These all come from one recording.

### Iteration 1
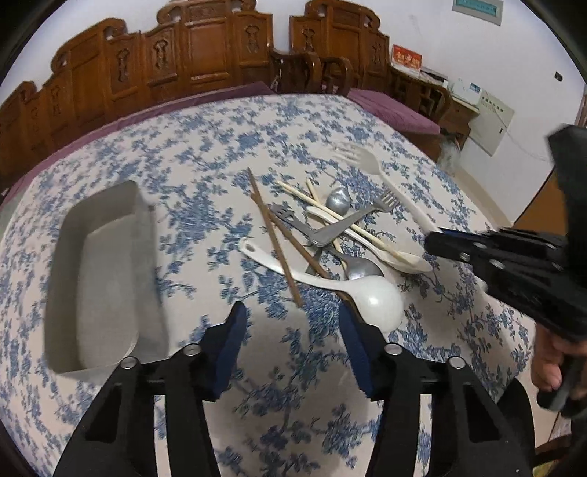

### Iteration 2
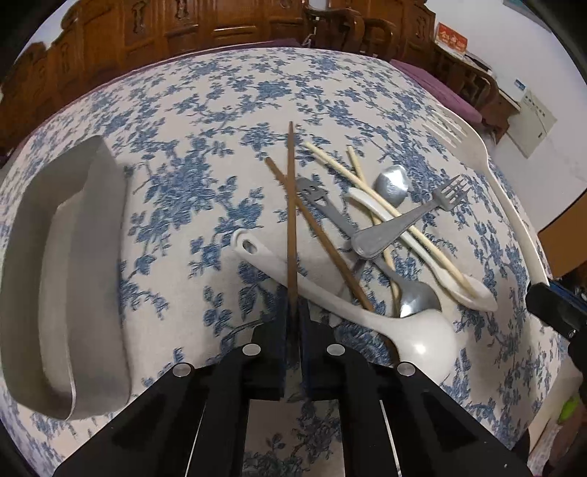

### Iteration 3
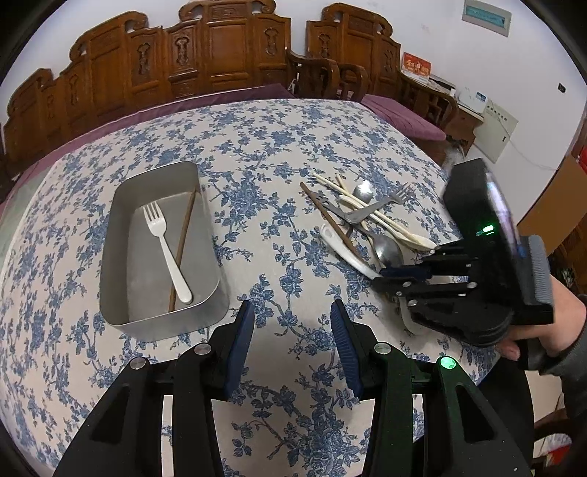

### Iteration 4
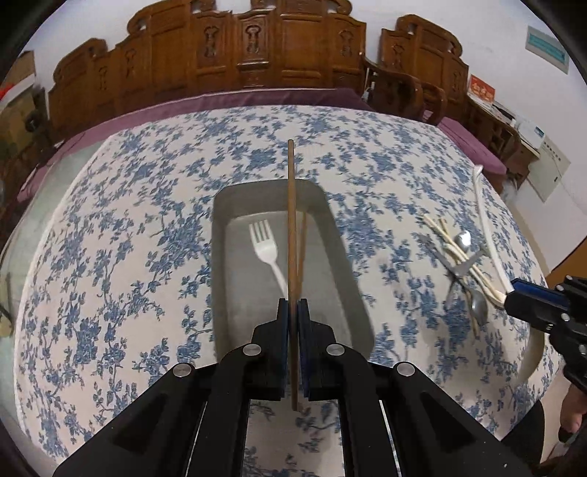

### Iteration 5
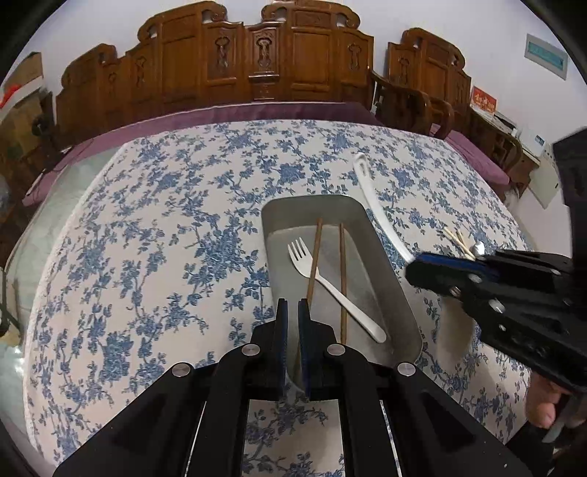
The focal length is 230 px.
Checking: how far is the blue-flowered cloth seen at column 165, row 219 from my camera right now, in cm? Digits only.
30.2
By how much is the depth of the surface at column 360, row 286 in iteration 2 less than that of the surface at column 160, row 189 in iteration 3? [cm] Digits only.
14.1
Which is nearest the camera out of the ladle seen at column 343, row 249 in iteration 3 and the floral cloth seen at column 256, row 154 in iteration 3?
ladle
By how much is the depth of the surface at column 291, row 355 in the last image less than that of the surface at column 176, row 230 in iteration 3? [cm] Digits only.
4.8
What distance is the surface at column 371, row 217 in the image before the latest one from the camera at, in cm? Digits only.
30.2
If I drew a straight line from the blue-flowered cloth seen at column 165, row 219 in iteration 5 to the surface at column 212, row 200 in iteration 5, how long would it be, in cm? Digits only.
8.0
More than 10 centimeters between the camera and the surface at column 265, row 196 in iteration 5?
Yes
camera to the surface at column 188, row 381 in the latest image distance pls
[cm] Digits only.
6.0
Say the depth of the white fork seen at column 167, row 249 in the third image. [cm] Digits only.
23.3
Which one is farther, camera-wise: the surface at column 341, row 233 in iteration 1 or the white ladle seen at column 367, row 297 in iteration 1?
surface at column 341, row 233 in iteration 1
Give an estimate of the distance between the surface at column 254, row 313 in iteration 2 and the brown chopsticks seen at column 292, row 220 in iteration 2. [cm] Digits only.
6.9
